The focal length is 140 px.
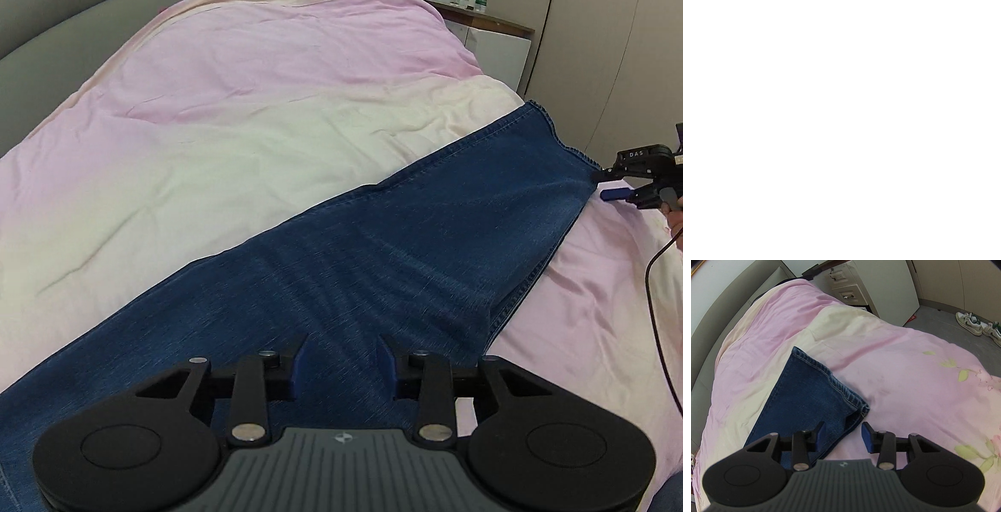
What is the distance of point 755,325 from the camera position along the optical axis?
0.53m

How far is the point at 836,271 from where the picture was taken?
70.7 cm

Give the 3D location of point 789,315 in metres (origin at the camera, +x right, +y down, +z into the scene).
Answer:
(-0.185, -0.249, 0.421)

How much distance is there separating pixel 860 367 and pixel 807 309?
319 millimetres

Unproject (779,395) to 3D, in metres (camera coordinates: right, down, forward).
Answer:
(-0.121, 0.010, 0.257)

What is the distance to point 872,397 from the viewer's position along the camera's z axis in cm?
18.7

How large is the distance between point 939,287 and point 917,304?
1.033ft

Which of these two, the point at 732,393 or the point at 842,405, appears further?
the point at 732,393

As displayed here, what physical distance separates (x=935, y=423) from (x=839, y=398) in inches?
5.11

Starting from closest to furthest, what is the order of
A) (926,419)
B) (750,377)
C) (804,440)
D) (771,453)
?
1. (771,453)
2. (804,440)
3. (926,419)
4. (750,377)

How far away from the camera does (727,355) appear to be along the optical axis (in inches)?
20.97

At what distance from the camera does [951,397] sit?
0.406 ft

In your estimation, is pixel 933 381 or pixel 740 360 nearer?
pixel 933 381

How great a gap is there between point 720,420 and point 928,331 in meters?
1.39

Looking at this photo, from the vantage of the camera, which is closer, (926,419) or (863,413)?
(926,419)

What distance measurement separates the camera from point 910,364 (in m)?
0.18

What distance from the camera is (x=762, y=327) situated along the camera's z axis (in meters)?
0.48

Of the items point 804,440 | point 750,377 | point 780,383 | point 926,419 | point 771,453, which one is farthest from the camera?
point 750,377

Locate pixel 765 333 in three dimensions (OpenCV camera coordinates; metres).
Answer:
(-0.295, -0.209, 0.459)

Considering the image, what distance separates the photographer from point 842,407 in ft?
0.64

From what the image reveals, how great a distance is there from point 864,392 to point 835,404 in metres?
0.04

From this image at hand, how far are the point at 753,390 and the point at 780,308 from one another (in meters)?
0.32

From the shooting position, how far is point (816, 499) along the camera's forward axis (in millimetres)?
38
